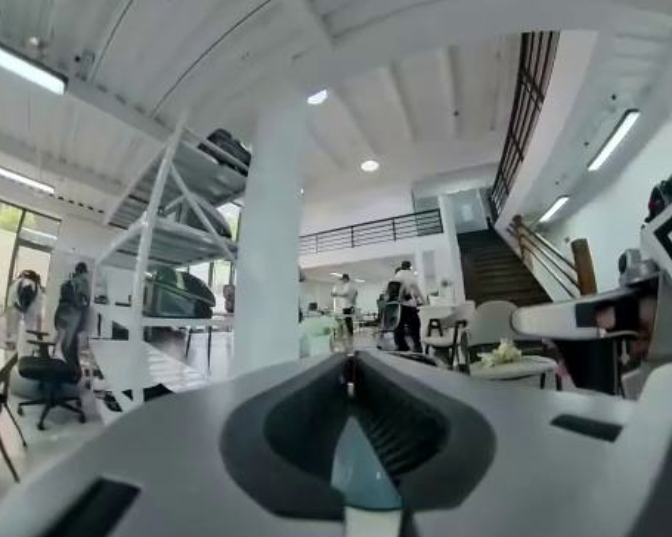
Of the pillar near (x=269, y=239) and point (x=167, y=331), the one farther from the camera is point (x=167, y=331).
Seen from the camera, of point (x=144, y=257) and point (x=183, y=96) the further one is point (x=183, y=96).
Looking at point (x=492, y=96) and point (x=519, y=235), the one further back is point (x=492, y=96).
